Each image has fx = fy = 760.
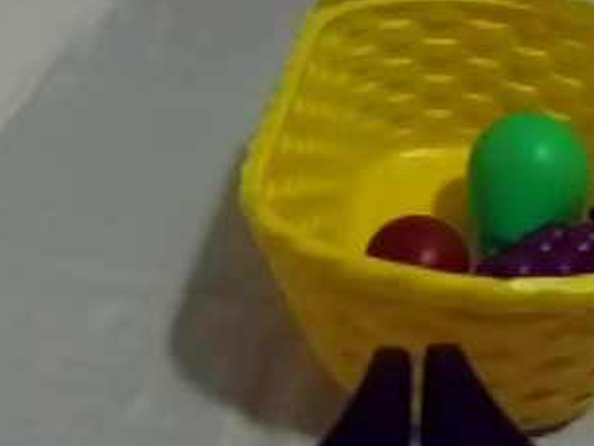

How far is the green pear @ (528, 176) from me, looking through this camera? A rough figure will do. 345 mm
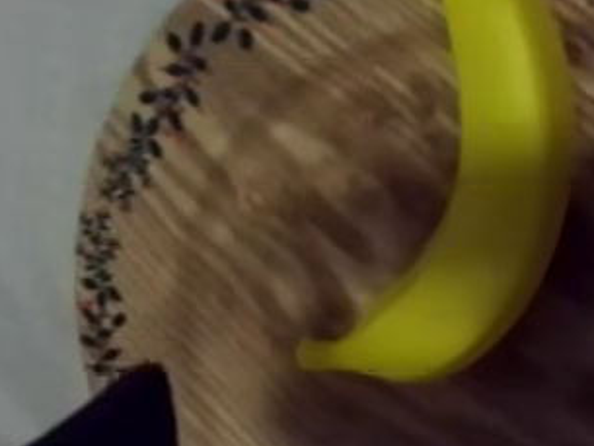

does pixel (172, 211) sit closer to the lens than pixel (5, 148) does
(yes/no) yes
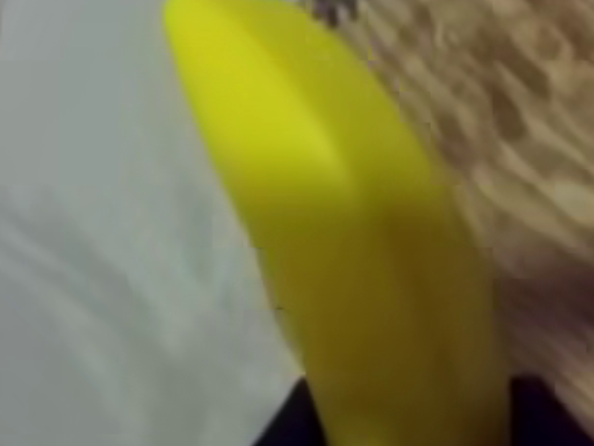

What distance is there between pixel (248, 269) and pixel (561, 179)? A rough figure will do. 165 mm
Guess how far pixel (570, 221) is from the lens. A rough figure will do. 308 mm
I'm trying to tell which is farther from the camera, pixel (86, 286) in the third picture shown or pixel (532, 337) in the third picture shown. pixel (86, 286) in the third picture shown
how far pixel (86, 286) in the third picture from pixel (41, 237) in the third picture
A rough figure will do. 47 mm
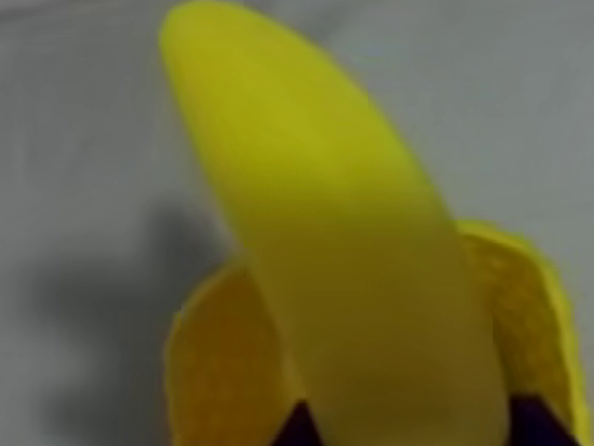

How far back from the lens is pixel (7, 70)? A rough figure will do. 532 mm
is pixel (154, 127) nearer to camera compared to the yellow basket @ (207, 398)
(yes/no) no
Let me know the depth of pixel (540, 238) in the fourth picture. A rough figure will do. 424 mm
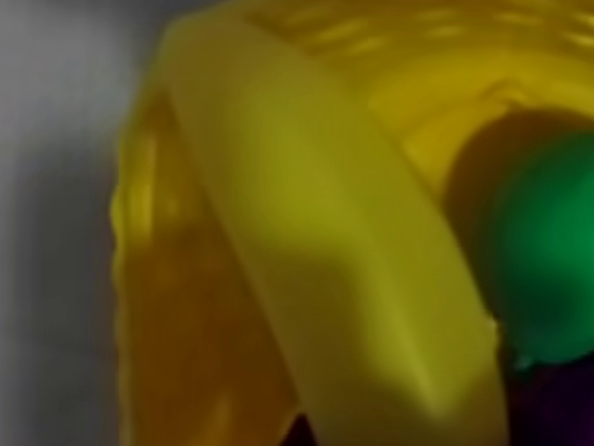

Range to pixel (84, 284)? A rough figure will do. 307 mm
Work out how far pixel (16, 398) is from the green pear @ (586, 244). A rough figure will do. 259 mm
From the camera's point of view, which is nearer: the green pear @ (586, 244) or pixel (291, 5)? pixel (291, 5)
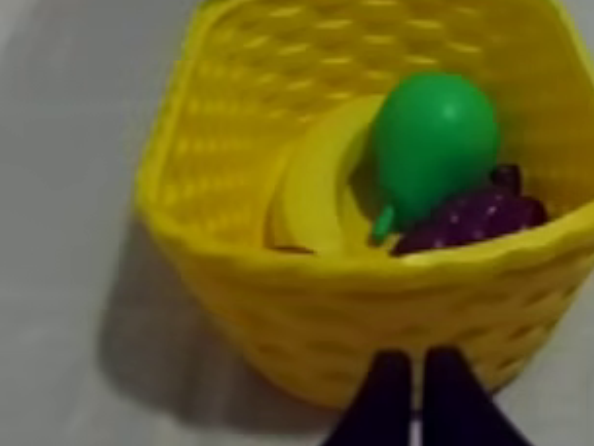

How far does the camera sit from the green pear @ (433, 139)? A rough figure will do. 355 mm
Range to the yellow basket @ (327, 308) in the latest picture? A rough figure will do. 237 mm
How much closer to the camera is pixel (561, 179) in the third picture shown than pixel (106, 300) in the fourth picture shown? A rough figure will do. 168 mm
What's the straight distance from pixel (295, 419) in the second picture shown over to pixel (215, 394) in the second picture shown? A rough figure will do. 37 mm
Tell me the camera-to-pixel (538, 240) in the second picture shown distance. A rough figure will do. 215 mm
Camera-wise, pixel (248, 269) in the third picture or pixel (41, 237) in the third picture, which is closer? pixel (248, 269) in the third picture
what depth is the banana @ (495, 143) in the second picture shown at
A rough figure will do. 211 mm
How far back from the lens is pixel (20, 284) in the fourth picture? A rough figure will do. 493 mm
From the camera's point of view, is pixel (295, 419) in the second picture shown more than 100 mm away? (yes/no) yes
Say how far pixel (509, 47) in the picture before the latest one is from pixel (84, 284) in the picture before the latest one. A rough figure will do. 195 mm
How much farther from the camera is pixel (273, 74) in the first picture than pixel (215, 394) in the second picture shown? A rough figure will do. 210 mm
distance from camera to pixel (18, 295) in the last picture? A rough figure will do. 380 mm
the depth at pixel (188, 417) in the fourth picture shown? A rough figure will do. 337 mm
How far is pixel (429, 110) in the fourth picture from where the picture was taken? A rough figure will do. 456 mm
